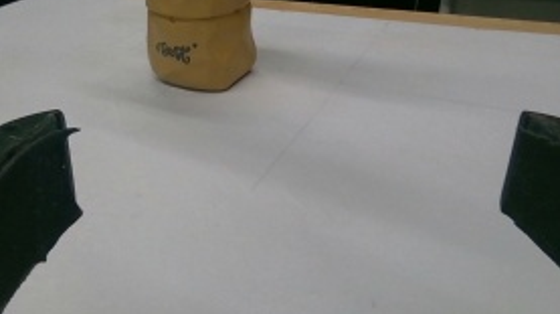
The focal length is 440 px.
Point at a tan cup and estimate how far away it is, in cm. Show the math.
Position in the image: (201, 47)
Edge pixels: (147, 31), (250, 27)
Span in the image = sqrt((250 - 147)^2 + (31 - 27)^2) = 103 px
Physical span ≈ 7.7 cm
Distance from the camera = focal length * physical span / span in the image = 440 * 7.7 / 103 = 32.9 cm
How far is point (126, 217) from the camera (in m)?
0.22
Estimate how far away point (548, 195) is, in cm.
7.7
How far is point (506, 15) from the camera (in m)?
1.56
